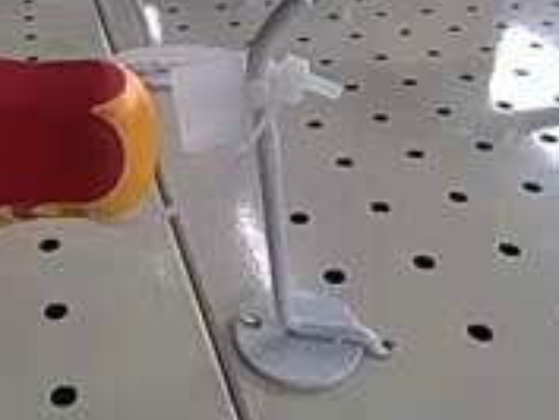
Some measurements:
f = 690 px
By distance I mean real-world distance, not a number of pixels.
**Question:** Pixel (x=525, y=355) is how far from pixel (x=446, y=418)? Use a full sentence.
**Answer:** The distance of pixel (x=446, y=418) from pixel (x=525, y=355) is about 3.4 centimetres.

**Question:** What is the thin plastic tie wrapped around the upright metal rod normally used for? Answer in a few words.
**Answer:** fastening things together

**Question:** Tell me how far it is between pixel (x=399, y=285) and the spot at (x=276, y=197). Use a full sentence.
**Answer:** Pixel (x=399, y=285) and the spot at (x=276, y=197) are 7.1 centimetres apart.

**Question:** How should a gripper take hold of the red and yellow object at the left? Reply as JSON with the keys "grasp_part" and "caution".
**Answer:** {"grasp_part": "the thick red body", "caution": "avoid bumping the metal rod and the plastic tag beside it"}

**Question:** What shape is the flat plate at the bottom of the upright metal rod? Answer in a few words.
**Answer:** round, like a disc

